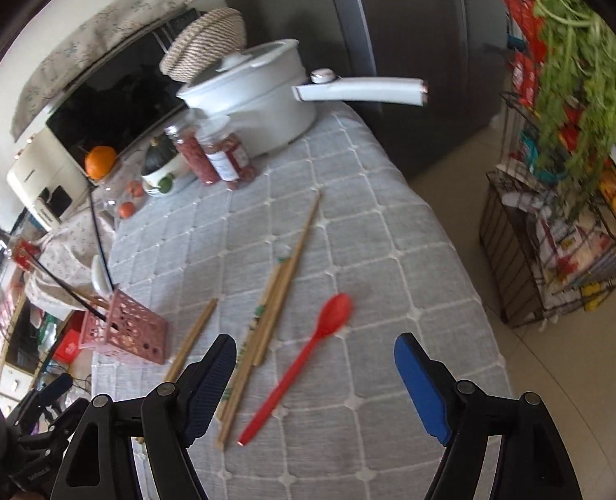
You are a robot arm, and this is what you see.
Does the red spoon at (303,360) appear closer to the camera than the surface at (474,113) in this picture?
yes
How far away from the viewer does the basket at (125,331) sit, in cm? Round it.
approximately 23 centimeters
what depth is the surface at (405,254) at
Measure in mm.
approximately 260 millimeters
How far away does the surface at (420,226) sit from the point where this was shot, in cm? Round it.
approximately 27 centimeters
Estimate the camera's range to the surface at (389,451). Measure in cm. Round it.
approximately 15 centimeters
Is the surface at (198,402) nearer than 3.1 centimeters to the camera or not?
no
